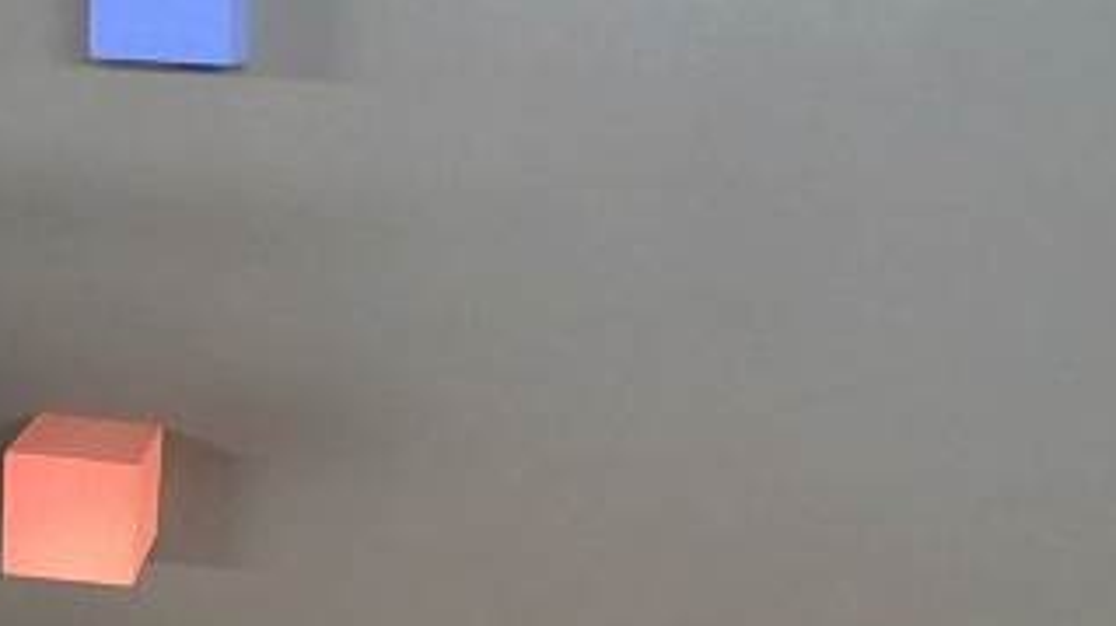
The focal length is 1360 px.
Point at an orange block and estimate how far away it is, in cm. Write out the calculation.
Location: (78, 470)
Opposite edges: (73, 578), (87, 421)
Span in pixels = √((87 - 73)² + (578 - 421)²) = 158 px
True span ≈ 7.6 cm
Depth = focal length × true span / span in pixels = 1360 × 7.6 / 158 = 65.4 cm
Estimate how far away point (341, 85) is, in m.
0.628
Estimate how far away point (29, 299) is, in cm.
65.8
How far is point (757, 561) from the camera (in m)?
0.679
